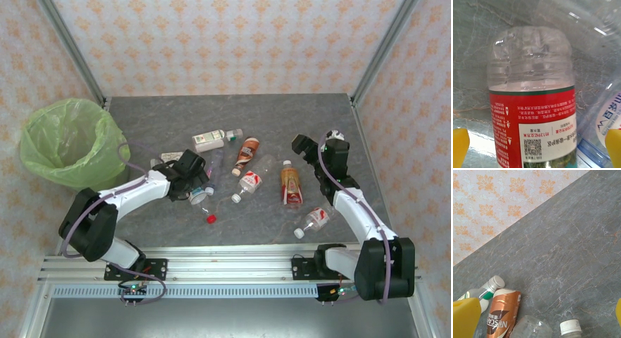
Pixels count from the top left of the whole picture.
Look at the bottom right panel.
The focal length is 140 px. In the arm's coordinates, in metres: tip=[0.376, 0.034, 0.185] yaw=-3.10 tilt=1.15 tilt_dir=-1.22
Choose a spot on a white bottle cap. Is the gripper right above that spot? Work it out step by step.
White bottle cap: at (571, 327)
Spot straight below the gripper: (608, 327)
Offset right in the image: about -0.042 m
Offset up in the image: about -0.001 m
Image right, in the arm's axes = (cos(yaw), sin(yaw)) = (cos(-3.10), sin(-3.10)) = (-0.999, -0.042)
Image up, in the arm's axes = (-sin(yaw), cos(yaw)) = (0.042, -0.999)
Move = offset right * image right + offset up * image up = -0.042 * (-0.999, -0.042) + (-0.001) * (0.042, -0.999) = (0.042, 0.003) m
Target = tip + move = (0.376, 0.034) + (0.042, 0.003) = (0.418, 0.037) m
Length of the move = sqrt(0.042^2 + 0.003^2) = 0.042 m
Lined up (within 0.02 m)? 0.042 >= 0.02, so no
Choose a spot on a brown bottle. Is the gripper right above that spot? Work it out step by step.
Brown bottle: at (502, 314)
Spot straight below the gripper: (608, 327)
Offset right in the image: about -0.186 m
Offset up in the image: about 0.030 m
Image right, in the arm's axes = (cos(yaw), sin(yaw)) = (cos(-3.10), sin(-3.10)) = (-0.999, -0.042)
Image up, in the arm's axes = (-sin(yaw), cos(yaw)) = (0.042, -0.999)
Move = offset right * image right + offset up * image up = -0.186 * (-0.999, -0.042) + 0.030 * (0.042, -0.999) = (0.187, -0.022) m
Target = tip + move = (0.376, 0.034) + (0.187, -0.022) = (0.563, 0.012) m
Length of the move = sqrt(0.187^2 + (-0.022)^2) = 0.188 m
Lined up (within 0.02 m)? 0.188 >= 0.02, so no
